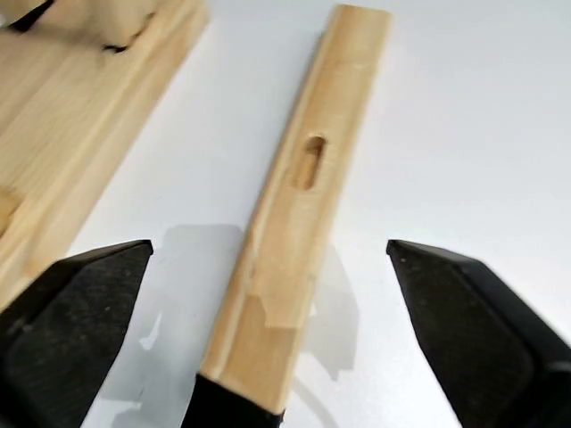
**Question:** For this image, determine the depth of pixel column 50, row 16.
**Answer:** 0.169 metres.

**Question:** is pixel column 284, row 222 behind pixel column 110, row 324 depth-wise
True or false?
**Answer:** True.

**Question:** From this vantage point, how far off is pixel column 307, row 297?
**Answer:** 0.107 metres.

**Question:** Looking at this photo, would you say pixel column 79, row 42 is nearer to the camera than pixel column 228, row 378? True or false?
**Answer:** False.

**Question:** Is pixel column 177, row 295 less than 0.071 metres out from the lens? True or false?
**Answer:** False.

